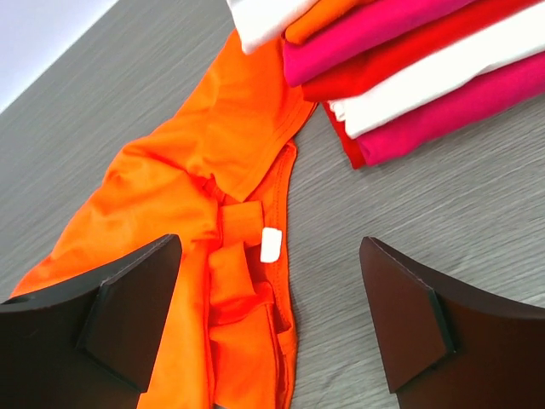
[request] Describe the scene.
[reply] A crumpled orange cloth with a small white tag lies on a grey wood-grain surface. Beside it is a stack of folded fabrics in red, pink, white and orange. Two dark gripper fingers reach in from the lower left and right edges.
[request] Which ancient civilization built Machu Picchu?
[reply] Machu Picchu was built by the Inca in the 15th century.
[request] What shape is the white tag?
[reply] Roughly rectangular
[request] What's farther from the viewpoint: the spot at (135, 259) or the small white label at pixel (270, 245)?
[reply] small white label at pixel (270, 245)
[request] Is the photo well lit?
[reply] Yes, the scene is bright and the colours show clearly.
